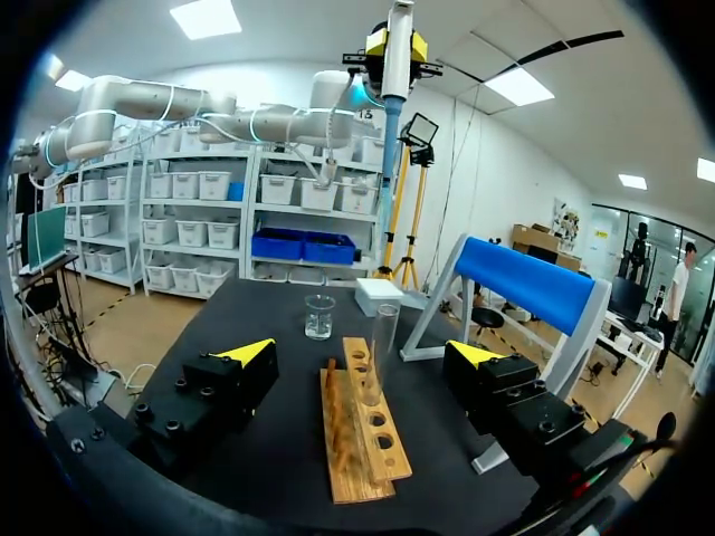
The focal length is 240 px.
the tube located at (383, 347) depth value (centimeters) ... 21.3
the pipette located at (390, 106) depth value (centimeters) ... 17.6
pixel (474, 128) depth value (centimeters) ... 244.2
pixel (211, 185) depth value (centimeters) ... 153.3
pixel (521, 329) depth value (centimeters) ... 189.1
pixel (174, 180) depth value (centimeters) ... 146.9
